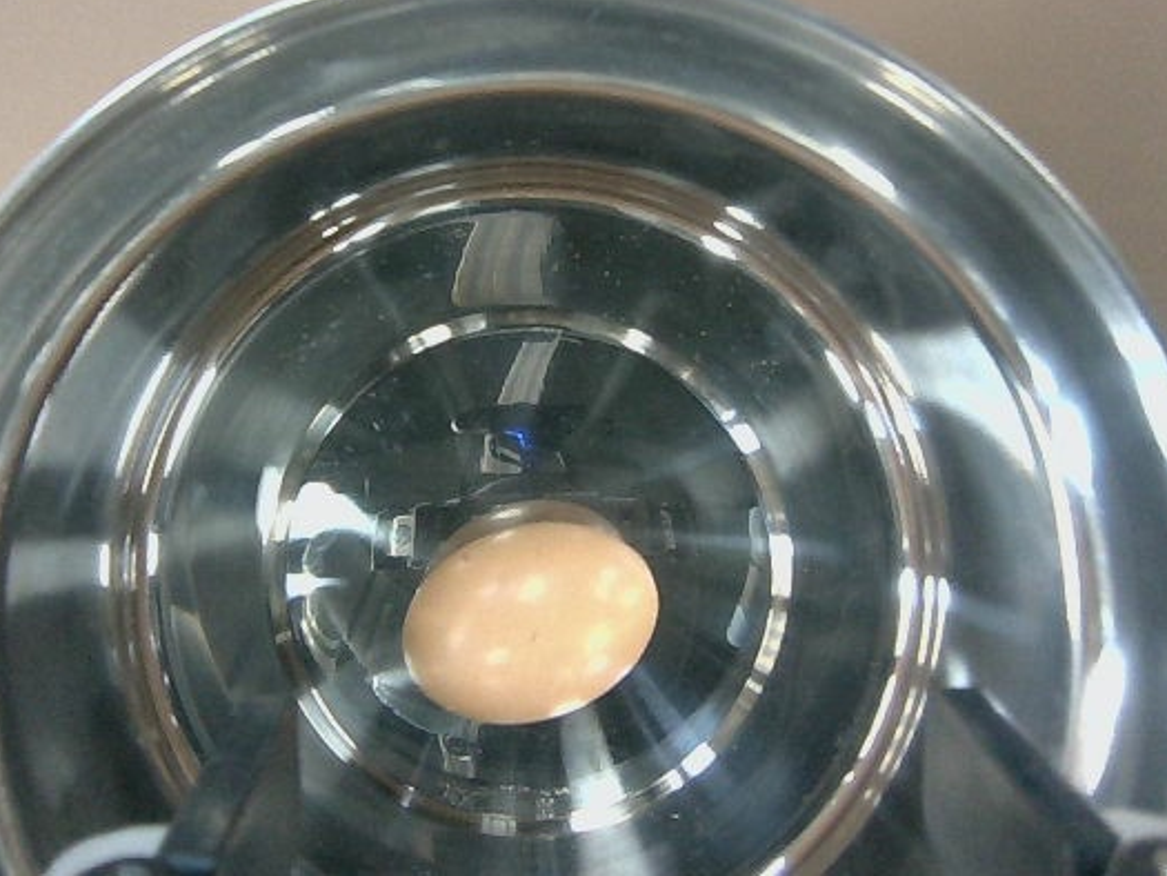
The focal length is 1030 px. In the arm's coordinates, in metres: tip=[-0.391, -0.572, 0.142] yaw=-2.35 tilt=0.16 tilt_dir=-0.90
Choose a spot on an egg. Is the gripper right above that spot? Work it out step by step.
Egg: at (527, 612)
Spot straight below the gripper: (574, 619)
Offset right in the image ≈ -0.011 m
Offset up in the image ≈ 0.002 m
Image right, in the arm's axes = (cos(yaw), sin(yaw)) = (cos(-2.35), sin(-2.35)) = (-0.703, -0.711)
Image up, in the arm's axes = (-sin(yaw), cos(yaw)) = (0.711, -0.703)
Move = offset right × image right + offset up × image up = -0.011 × (-0.703, -0.711) + 0.002 × (0.711, -0.703) = (0.009, 0.006) m
New position = tip + move = (-0.391, -0.572) + (0.009, 0.006) = (-0.382, -0.566) m
Distance to move = √(0.009² + 0.006²) = 0.011 m
Lined up (within 0.02 m)? 0.011 < 0.02, so yes
